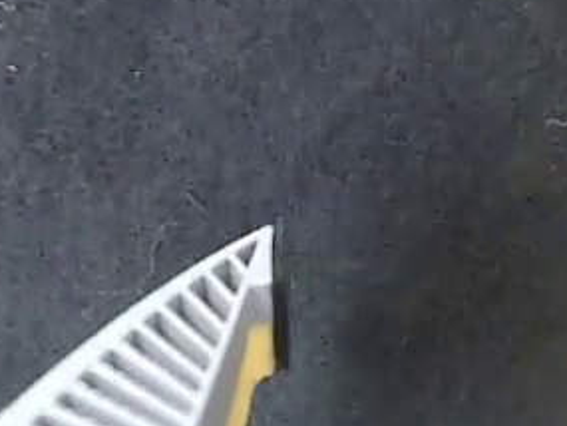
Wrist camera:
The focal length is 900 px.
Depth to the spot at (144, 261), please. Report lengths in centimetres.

14.8 cm

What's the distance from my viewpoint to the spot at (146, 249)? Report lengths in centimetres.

14.8 cm

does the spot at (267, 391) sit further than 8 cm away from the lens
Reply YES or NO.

YES

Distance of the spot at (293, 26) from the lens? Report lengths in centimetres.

14.1 cm

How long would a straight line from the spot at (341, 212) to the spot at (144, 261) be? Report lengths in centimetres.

3.3 cm

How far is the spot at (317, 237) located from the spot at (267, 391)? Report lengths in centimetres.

2.5 cm

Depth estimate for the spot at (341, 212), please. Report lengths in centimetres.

14.2 cm

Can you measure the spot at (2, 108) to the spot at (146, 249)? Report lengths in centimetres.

3.3 cm

